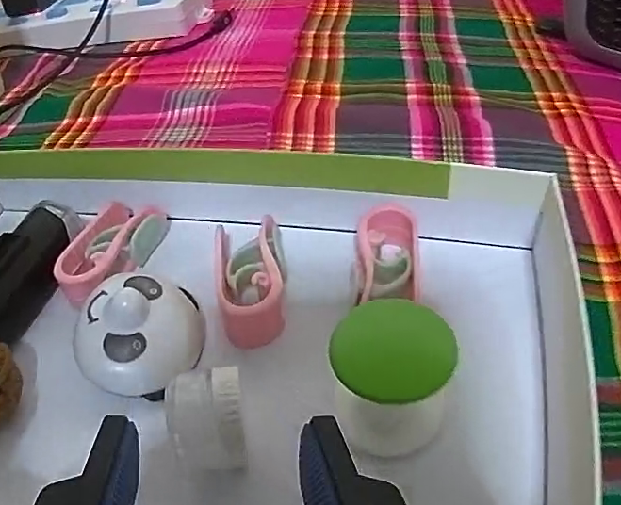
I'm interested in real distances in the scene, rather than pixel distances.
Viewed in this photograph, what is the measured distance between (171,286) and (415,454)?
93 mm

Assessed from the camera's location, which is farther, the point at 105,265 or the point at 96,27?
the point at 96,27

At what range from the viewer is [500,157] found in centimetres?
25.6

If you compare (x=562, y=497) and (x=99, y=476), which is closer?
(x=99, y=476)

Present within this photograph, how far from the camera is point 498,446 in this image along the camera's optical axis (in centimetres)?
15.5

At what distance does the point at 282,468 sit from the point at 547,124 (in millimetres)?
218

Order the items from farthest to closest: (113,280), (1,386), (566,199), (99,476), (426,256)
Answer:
(566,199) > (426,256) > (113,280) > (1,386) > (99,476)

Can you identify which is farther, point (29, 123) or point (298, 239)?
point (29, 123)

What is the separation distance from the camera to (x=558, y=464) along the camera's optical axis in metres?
0.140

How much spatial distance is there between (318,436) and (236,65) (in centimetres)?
28.0

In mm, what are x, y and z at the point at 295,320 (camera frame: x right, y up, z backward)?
(-5, -23, -193)

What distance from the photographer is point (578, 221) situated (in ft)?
0.736

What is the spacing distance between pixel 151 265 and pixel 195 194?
3.2cm

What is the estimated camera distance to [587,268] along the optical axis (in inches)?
8.09

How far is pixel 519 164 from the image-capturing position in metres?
0.252

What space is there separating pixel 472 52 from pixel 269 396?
10.71 inches

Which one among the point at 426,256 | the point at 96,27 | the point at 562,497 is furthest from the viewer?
the point at 96,27

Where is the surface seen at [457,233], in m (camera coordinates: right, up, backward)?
(0.054, 0.007, -0.210)

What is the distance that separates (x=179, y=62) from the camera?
35.0 centimetres

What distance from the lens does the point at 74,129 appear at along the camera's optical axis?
302mm

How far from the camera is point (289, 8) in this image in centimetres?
42.0

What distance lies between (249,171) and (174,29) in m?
0.235

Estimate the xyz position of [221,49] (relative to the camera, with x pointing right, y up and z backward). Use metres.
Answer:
(-0.055, 0.135, -0.367)
